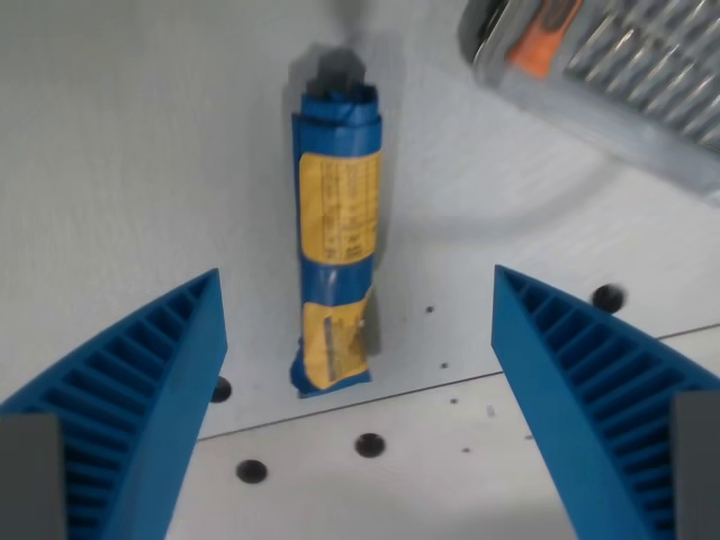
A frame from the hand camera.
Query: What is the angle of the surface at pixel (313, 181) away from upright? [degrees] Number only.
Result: 51
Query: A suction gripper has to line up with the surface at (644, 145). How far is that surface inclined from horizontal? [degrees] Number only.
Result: 5
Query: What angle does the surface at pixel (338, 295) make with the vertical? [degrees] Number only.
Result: 86
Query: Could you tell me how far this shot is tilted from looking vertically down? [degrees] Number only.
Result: 28
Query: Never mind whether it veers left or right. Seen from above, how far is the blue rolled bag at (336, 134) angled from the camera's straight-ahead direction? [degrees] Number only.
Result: 4
